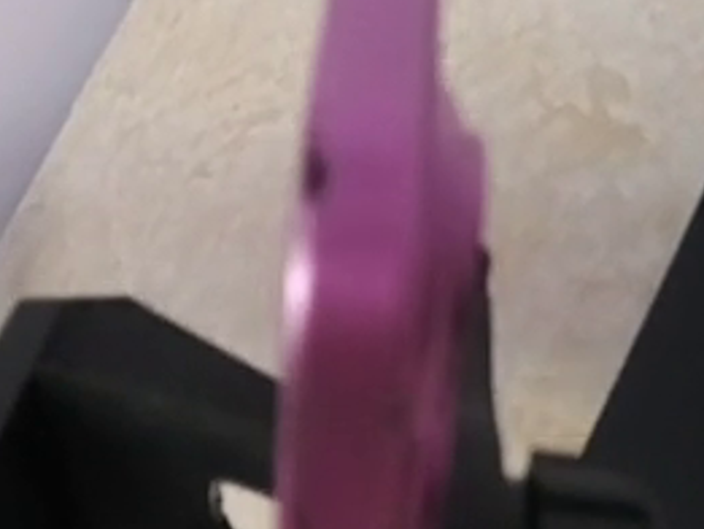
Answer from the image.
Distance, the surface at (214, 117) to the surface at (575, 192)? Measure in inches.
Between the surface at (214, 117) and the surface at (575, 192), the distance is 10.7 inches.
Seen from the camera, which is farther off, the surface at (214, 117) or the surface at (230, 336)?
Comparing the surface at (230, 336) and the surface at (214, 117), the more distant object is the surface at (214, 117).
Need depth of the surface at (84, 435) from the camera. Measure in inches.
The distance from the camera to the surface at (84, 435) is 7.5 inches.
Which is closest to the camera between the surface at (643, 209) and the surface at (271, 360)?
Depth-wise, of the surface at (643, 209) and the surface at (271, 360), the nearer is the surface at (643, 209).
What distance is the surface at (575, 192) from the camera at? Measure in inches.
The distance from the camera to the surface at (575, 192) is 18.8 inches.
